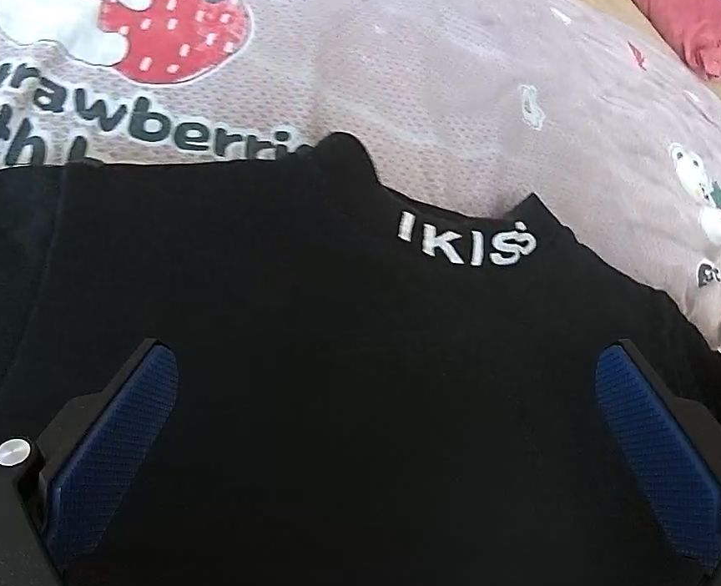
> closest to cam between the black garment at pixel (300, 343) and the point at (320, 122)?
a) the black garment at pixel (300, 343)
b) the point at (320, 122)
a
> distance camera the strawberry-print blanket at pixel (350, 26)
a) 5.4 in
b) 11.6 in
c) 25.0 in
d) 2.5 in
b
> How far does the point at (133, 38) lie from the point of view of this shot?
a) 28.5 in
b) 12.7 in
c) 19.0 in
d) 8.5 in
d
> Please compute the straight-line distance between the strawberry-print blanket at pixel (350, 26) and the point at (660, 61).
a) 12.1 in
b) 6.3 in
c) 23.2 in
c
> So is the point at (266, 457) further from the camera than 3 in, would you say?
a) Yes
b) No
a
> How far from the camera would you say the point at (660, 61) is?
a) 36.4 in
b) 24.5 in
c) 54.2 in
d) 80.7 in
b
> Where along the depth axis is the point at (486, 151), counting from the camera?
a) 12.0 in
b) 6.5 in
a
